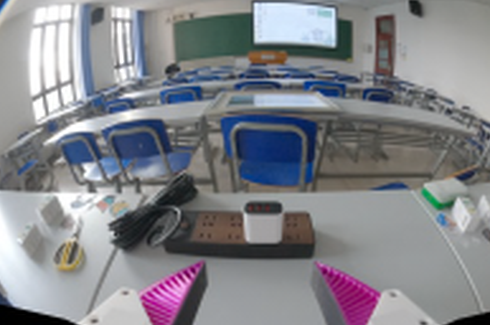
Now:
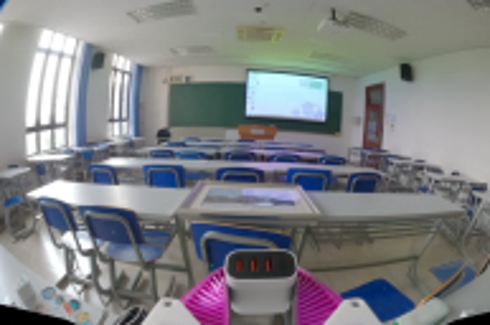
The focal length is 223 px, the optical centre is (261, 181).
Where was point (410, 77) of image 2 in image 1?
[419, 12]
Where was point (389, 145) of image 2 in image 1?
[401, 74]
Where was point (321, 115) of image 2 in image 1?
[331, 42]
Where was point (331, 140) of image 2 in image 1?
[343, 65]
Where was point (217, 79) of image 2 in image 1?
[221, 12]
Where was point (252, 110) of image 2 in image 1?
[260, 38]
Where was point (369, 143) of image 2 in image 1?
[381, 70]
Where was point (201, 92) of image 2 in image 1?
[207, 25]
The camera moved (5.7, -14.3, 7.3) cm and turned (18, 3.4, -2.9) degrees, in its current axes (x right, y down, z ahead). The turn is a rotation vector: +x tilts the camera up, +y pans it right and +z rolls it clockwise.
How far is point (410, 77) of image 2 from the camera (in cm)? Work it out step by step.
In image 1: (419, 12)
Lens distortion: too large to triangulate
Estimated depth ≈ 386.0 cm
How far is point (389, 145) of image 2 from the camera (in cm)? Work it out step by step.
In image 1: (401, 74)
Lens distortion: too large to triangulate
Estimated depth ≈ 514.0 cm
